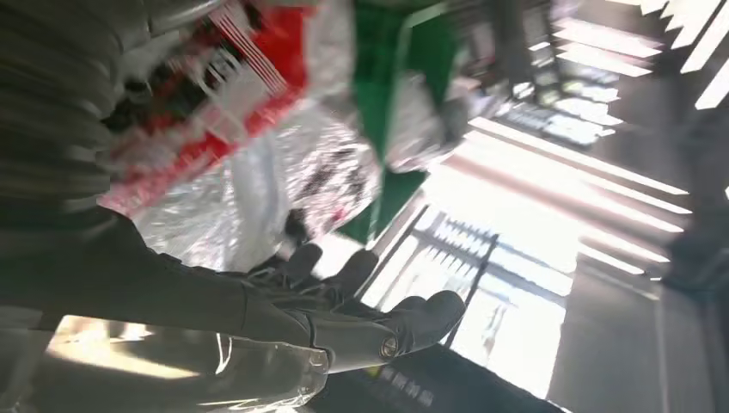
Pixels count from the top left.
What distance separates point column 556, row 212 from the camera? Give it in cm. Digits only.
298
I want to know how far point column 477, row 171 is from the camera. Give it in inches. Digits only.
119
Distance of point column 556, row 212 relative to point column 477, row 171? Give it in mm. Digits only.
714
